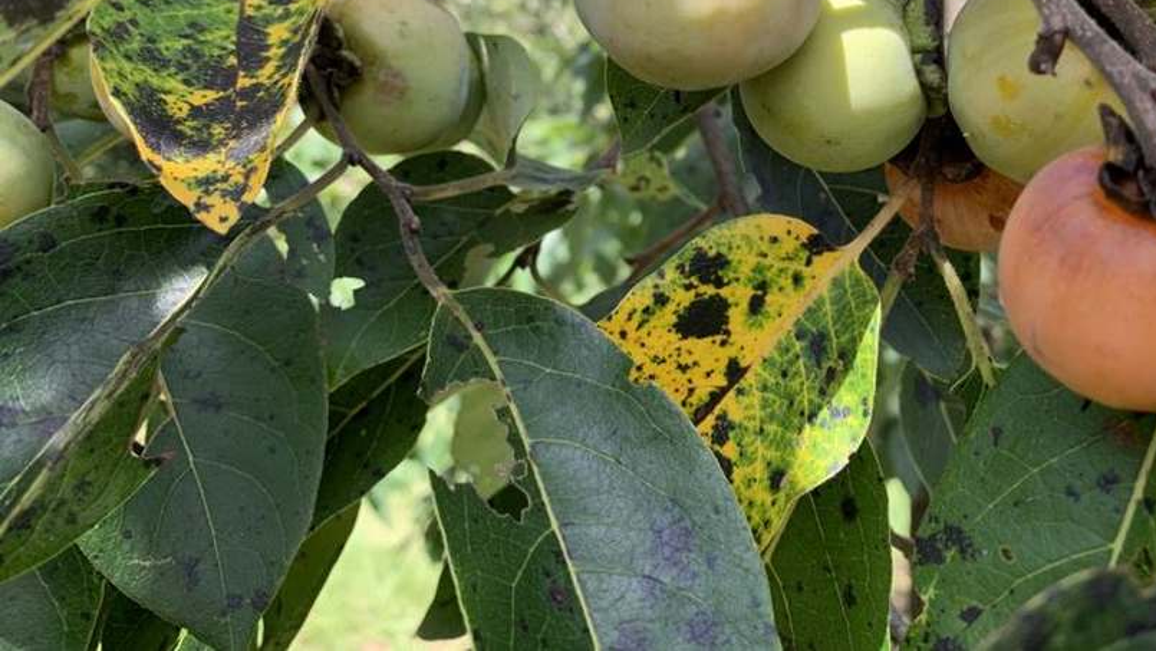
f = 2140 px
### Grasp planning: width of the yellowing leaf with black spots seen at x=761, y=355? Roughly is fine. Answer in a sentence.
To fit around the yellowing leaf with black spots seen at x=761, y=355, the fingers should spread 7 cm.

### Tell me how far it is between the yellowing leaf with black spots seen at x=761, y=355 and the ripening persimmon seen at x=1133, y=291. Roughly is fine. Answer in a sentence.
Taking depth into account, the yellowing leaf with black spots seen at x=761, y=355 and the ripening persimmon seen at x=1133, y=291 are 12 cm apart.

### Which lies at the greater depth: the ripening persimmon seen at x=1133, y=291 or the yellowing leaf with black spots seen at x=761, y=355? Answer in a sentence.
For the ripening persimmon seen at x=1133, y=291 versus the yellowing leaf with black spots seen at x=761, y=355, the deeper object is the yellowing leaf with black spots.

